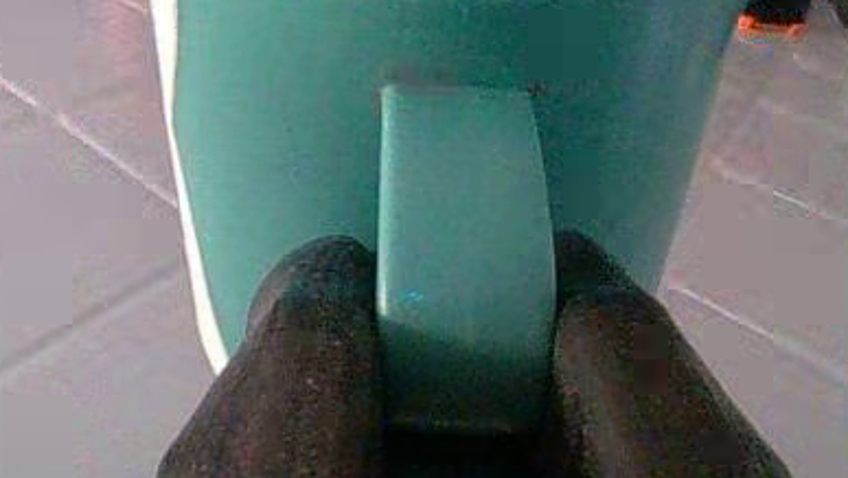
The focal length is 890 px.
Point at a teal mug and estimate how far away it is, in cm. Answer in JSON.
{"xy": [443, 31], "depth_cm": 8.8}
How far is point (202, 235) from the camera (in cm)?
13.0
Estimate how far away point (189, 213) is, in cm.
13.3
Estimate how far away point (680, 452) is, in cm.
6.2
